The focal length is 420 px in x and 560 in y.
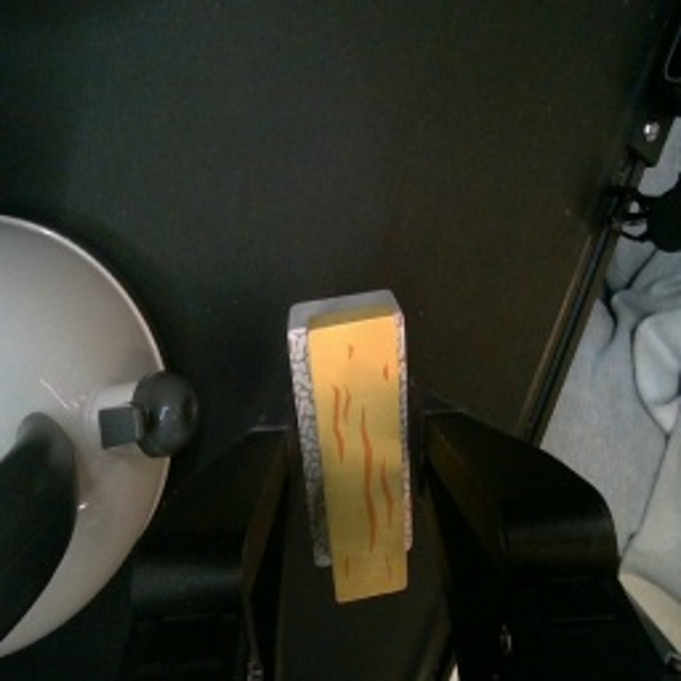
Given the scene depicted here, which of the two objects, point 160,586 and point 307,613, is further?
point 307,613

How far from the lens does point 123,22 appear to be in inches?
7.64

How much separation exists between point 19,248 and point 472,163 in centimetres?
23.3

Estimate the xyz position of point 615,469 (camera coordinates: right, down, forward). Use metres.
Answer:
(0.212, 0.073, 0.320)

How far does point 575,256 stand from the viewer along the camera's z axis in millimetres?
262

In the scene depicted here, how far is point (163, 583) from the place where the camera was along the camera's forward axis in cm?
6.9

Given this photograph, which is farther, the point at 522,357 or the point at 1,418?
the point at 522,357

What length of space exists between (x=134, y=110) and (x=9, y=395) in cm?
11.8

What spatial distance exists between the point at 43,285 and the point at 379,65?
0.607ft

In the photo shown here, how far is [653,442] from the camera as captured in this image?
32.0 centimetres

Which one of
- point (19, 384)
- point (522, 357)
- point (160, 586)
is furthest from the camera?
point (522, 357)

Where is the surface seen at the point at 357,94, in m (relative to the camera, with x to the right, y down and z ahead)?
(0.008, -0.099, 0.221)

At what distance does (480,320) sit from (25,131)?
0.252m

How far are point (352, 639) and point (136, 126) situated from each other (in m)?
0.270

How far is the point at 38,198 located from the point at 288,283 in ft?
0.412

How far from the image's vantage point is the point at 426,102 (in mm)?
228

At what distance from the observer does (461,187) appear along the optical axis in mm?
241

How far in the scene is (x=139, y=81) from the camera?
0.200 metres

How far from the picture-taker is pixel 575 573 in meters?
0.072

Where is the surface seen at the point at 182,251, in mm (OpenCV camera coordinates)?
(-84, -36, 219)

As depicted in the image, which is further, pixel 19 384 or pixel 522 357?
pixel 522 357

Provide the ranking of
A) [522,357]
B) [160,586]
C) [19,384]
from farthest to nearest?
[522,357], [19,384], [160,586]

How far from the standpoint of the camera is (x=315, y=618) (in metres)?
0.276
